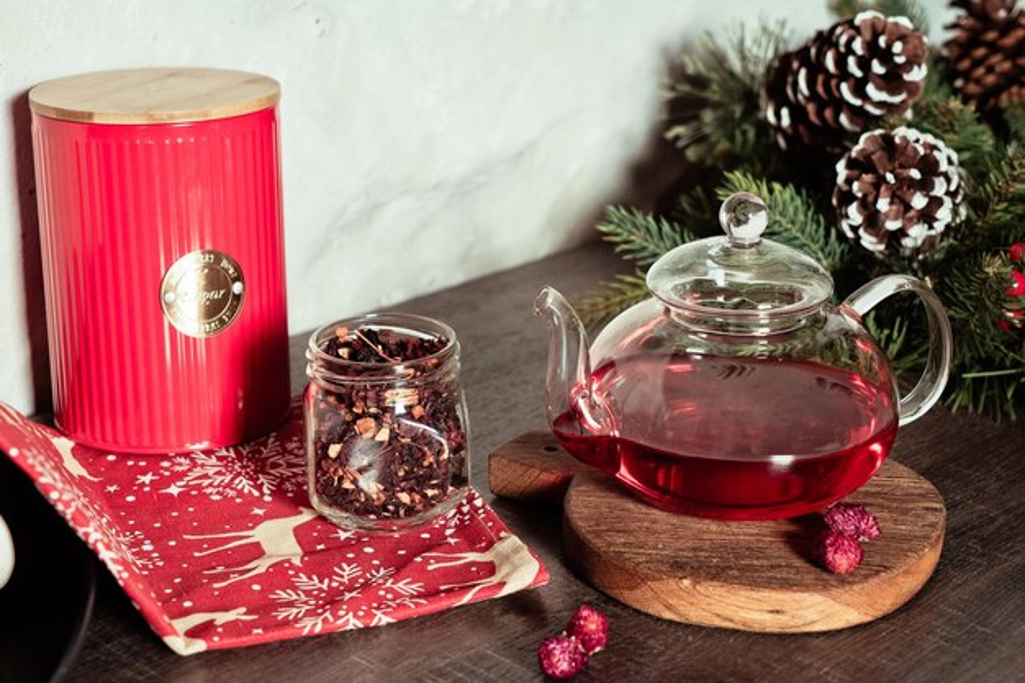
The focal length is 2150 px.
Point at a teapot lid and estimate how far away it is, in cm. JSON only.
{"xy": [739, 271], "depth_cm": 92.2}
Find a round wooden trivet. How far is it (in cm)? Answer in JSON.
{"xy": [729, 551], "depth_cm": 91.3}
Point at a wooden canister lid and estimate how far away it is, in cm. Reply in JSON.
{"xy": [153, 95], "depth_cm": 100.6}
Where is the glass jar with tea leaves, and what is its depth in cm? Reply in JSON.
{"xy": [385, 421], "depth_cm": 94.2}
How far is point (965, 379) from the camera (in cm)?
113.0
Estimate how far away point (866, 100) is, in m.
1.204
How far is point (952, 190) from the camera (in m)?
1.135
